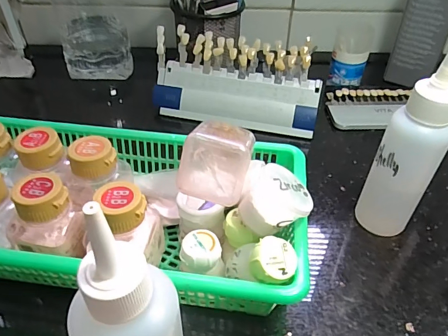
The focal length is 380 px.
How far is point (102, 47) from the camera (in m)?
0.477
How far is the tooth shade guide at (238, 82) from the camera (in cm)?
40.5
